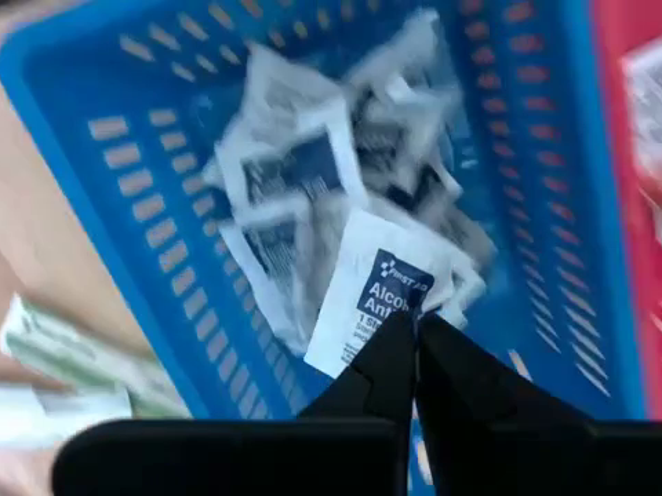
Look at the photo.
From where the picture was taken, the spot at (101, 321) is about 0.180 m away.
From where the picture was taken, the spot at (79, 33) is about 0.089 m away.
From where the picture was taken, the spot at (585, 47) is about 0.084 m away.
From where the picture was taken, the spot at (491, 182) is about 0.146 m away.
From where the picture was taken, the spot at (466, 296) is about 0.142 m away.
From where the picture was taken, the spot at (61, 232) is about 0.172 m away.
